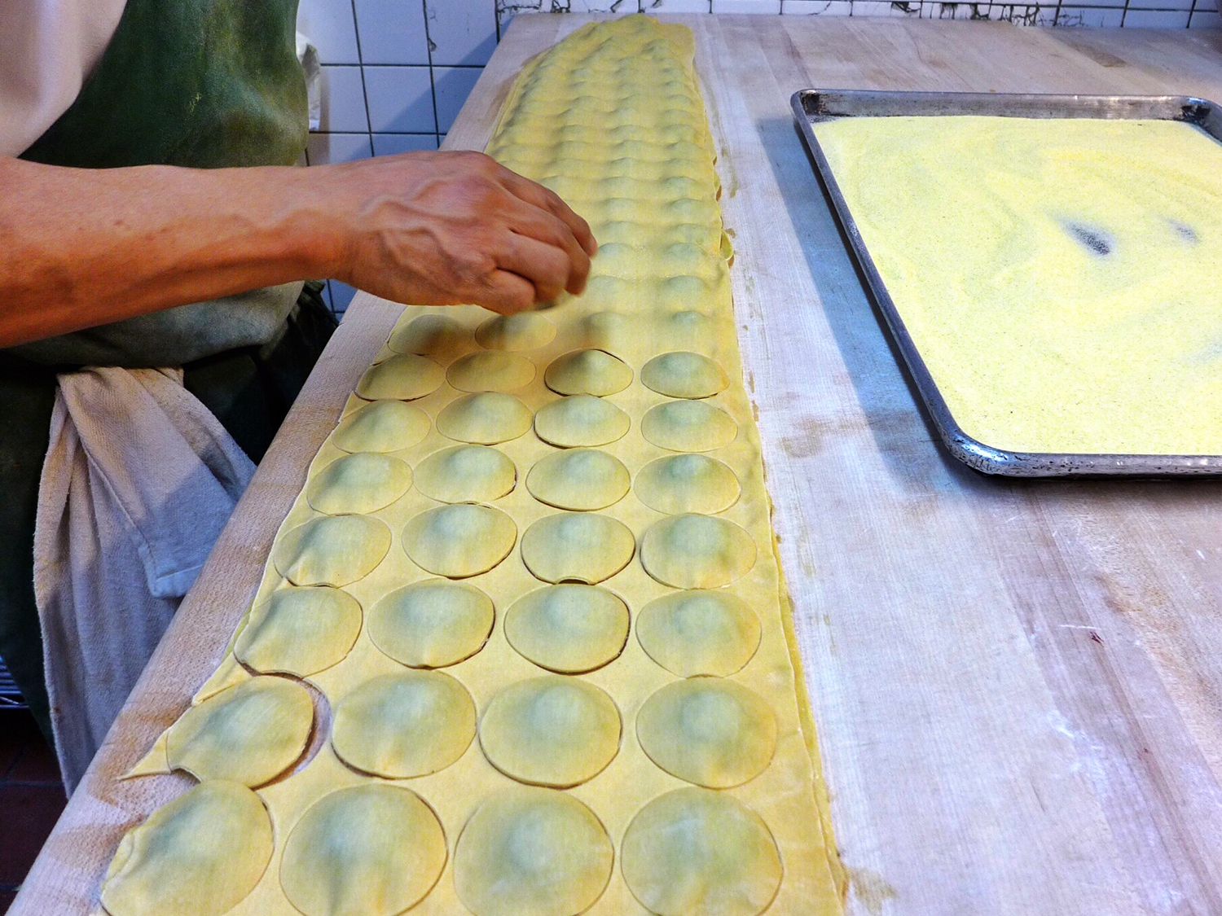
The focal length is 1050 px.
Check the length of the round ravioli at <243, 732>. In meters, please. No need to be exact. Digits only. 0.08
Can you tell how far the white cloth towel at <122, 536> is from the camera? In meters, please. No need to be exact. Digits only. 0.80
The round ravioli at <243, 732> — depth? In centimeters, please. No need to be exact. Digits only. 51
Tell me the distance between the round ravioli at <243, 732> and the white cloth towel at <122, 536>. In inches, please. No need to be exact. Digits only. 14
